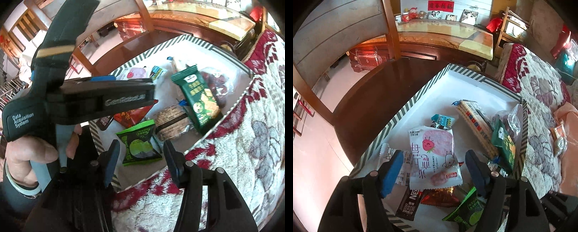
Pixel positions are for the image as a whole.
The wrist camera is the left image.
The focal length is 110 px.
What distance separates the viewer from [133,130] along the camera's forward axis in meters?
0.159

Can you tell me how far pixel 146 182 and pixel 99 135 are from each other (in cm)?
11.4

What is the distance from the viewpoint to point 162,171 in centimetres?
15.9

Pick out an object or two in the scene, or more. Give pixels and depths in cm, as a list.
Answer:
- bright green packet (139,142): 14.6 cm
- box (178,41): 24.1 cm

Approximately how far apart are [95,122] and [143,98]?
14.8 centimetres

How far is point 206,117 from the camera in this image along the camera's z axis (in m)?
0.131

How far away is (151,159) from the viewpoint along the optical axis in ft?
0.473

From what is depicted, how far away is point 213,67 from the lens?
7.53 inches

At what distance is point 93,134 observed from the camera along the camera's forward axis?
0.564ft

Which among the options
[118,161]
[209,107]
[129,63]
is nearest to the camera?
[209,107]

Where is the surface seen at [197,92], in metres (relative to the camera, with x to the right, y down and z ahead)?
(0.077, -0.033, 0.132)

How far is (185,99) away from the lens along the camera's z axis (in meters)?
0.141

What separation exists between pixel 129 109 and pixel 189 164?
0.064m

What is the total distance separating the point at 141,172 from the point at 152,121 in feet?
0.257

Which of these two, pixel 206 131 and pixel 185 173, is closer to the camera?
pixel 185 173

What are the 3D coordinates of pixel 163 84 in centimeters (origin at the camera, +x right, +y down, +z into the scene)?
(4.5, -6.4, 21.2)

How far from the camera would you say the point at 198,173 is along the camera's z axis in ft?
0.205

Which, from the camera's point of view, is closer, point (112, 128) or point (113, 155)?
point (113, 155)
